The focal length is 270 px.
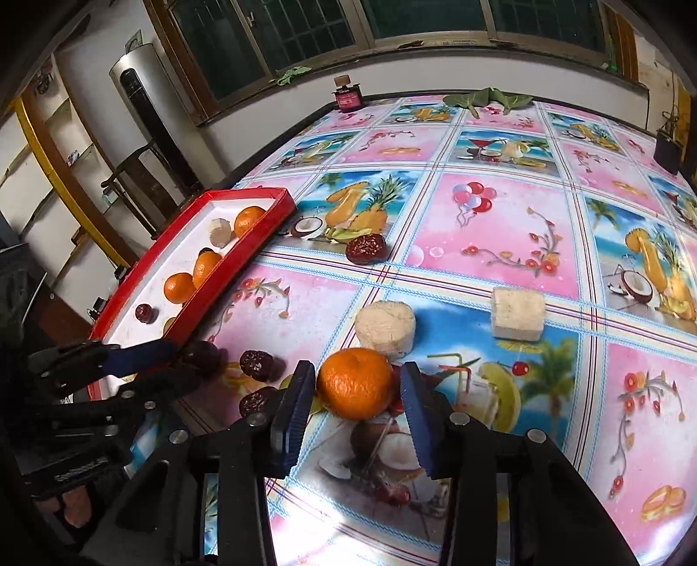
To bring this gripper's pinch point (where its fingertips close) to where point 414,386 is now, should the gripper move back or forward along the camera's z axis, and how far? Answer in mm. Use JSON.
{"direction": "back", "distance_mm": 32}

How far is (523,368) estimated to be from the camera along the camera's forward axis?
117 mm

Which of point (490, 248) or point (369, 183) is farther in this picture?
point (369, 183)

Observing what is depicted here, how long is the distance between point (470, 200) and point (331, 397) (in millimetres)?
187

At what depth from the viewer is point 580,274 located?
0.132 m

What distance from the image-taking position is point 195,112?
1341 millimetres

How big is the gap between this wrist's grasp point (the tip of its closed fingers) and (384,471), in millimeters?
51

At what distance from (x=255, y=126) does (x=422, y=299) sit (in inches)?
71.45

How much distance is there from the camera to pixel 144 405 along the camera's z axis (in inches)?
3.80

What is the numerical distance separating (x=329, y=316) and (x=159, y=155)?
188.1cm

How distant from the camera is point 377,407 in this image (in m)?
0.111

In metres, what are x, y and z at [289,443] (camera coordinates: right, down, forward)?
(-0.020, 0.043, 0.071)

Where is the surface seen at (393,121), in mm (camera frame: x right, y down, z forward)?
(64, -300, 376)

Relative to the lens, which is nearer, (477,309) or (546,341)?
(546,341)

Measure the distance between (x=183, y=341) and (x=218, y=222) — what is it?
13.4 centimetres

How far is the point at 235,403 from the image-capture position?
6.01 inches

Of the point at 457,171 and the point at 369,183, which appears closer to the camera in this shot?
the point at 457,171

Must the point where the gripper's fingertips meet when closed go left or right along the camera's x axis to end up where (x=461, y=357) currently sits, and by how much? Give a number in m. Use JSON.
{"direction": "right", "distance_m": 0.054}

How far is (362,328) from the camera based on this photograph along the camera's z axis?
0.134 meters

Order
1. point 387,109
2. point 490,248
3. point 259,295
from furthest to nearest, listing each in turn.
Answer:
1. point 387,109
2. point 259,295
3. point 490,248

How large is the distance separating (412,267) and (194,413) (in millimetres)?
187

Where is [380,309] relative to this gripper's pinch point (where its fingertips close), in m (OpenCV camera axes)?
(0.012, -0.032, 0.009)

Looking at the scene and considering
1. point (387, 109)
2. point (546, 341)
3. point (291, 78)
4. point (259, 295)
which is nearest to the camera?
point (546, 341)

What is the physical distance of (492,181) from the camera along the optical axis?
0.208 metres

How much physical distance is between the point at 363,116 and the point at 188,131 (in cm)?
169.3

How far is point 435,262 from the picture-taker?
0.174m

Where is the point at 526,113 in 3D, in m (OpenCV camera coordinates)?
(0.287, -0.314, 0.301)
